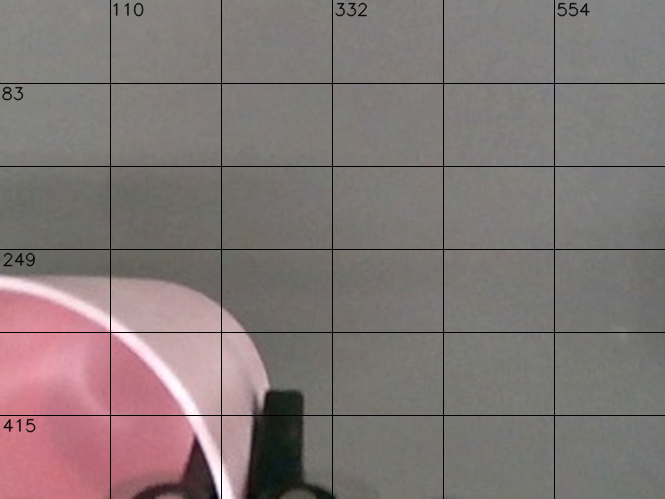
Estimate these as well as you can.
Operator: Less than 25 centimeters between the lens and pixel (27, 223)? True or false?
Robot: false
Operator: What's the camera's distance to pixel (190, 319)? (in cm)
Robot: 18.3 centimeters
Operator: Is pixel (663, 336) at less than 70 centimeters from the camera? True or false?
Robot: true
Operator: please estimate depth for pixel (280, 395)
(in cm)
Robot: 16.3 centimeters
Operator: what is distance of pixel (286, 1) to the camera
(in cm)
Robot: 39.0 centimeters
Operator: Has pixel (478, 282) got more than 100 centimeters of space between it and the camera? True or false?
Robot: false
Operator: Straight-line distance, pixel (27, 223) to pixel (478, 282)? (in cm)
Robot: 23.1 centimeters
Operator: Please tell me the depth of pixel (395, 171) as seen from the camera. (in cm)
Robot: 41.4 centimeters
